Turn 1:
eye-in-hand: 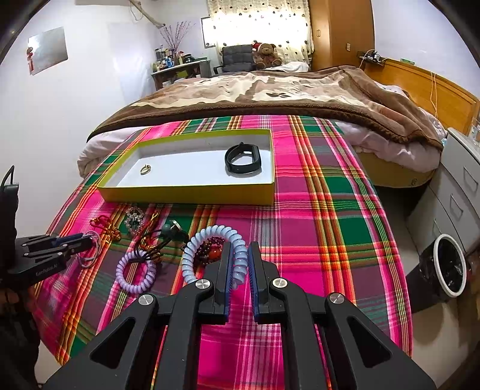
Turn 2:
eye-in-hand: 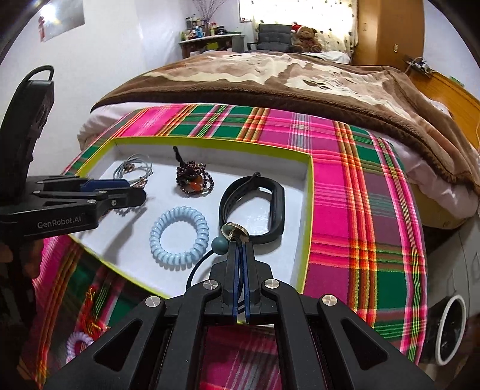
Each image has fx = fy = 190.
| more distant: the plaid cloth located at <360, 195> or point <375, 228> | the plaid cloth located at <360, 195> |
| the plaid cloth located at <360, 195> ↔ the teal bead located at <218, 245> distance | 15.5cm |
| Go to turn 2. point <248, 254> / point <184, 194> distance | 10.3cm |
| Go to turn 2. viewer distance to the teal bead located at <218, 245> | 12.3cm |
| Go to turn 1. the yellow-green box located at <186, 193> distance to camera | 21.6cm |
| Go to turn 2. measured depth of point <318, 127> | 24.9cm |
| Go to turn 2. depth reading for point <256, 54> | 118.3cm |
